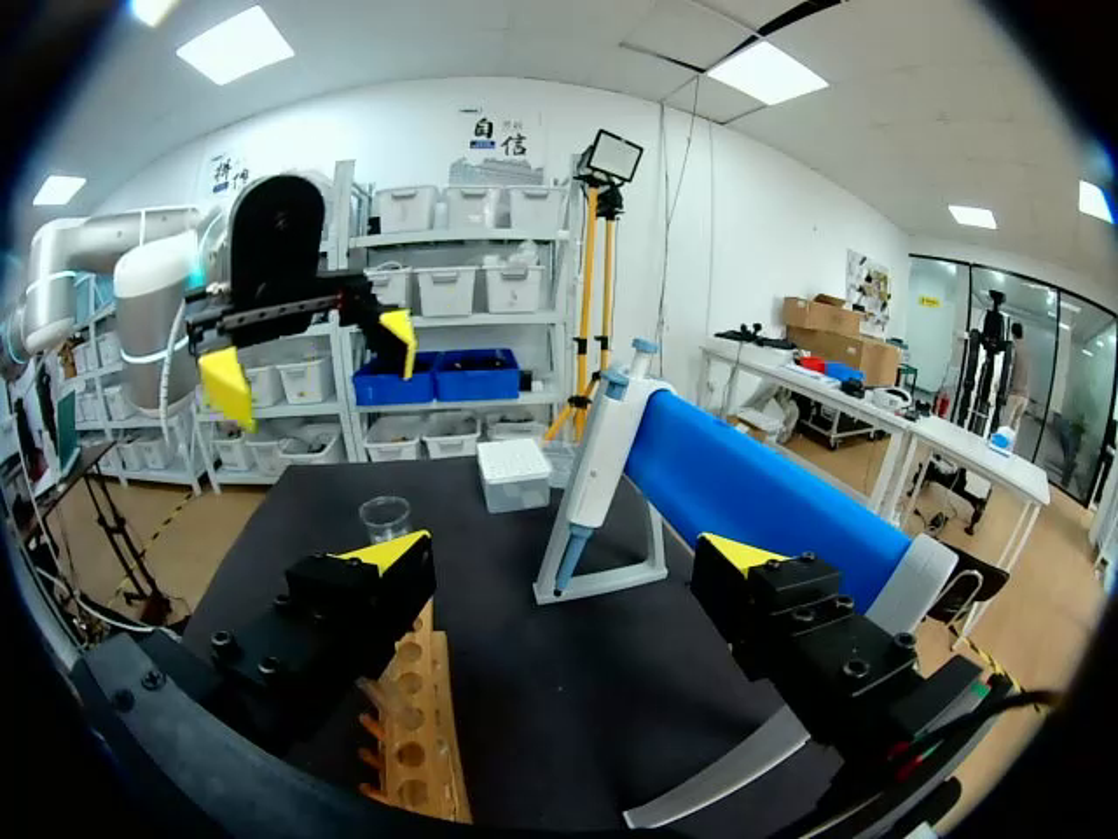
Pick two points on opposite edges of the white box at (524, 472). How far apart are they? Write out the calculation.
Actual span ≈ 10.7 cm
Edge pixels: (482, 479), (551, 469)
Span in the image = √((551 − 482)² + (479 − 469)²) = 70 px
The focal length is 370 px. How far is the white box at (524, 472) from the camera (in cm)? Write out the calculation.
Distance from the camera = focal length × actual span ÷ span in the image = 370 × 10.7 ÷ 70 = 56.6 cm
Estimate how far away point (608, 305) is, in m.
2.048
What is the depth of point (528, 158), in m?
1.959
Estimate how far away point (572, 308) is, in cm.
180.0
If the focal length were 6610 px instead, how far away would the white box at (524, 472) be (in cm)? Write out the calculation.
Distance from the camera = focal length × actual span ÷ span in the image = 6610 × 10.7 ÷ 70 = 1010.4 cm
